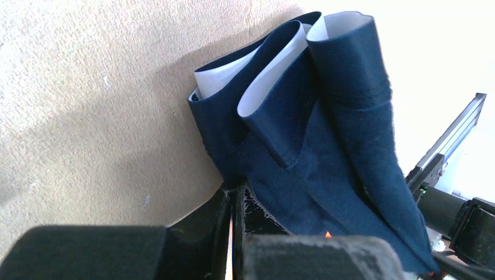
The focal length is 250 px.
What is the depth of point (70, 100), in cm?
8.9
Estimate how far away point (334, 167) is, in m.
0.133
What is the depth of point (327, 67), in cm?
9.8
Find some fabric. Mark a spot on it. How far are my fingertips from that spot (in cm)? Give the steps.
Where the fingertips would meet: pixel (238, 184), depth ≈ 14.8 cm
Fabric: pixel (291, 110), depth ≈ 11.0 cm
Ahead = object depth - fingertip depth = 11.0 - 14.8 = -3.8 cm
Right of the fingertips ≈ 2.5 cm
Down from the fingertips ≈ -3.9 cm
Straight-line distance = sqrt(ahead^2 + right^2 + down^2) = sqrt((-3.8)^2 + 2.5^2 + (-3.9)^2) = 6.0 cm
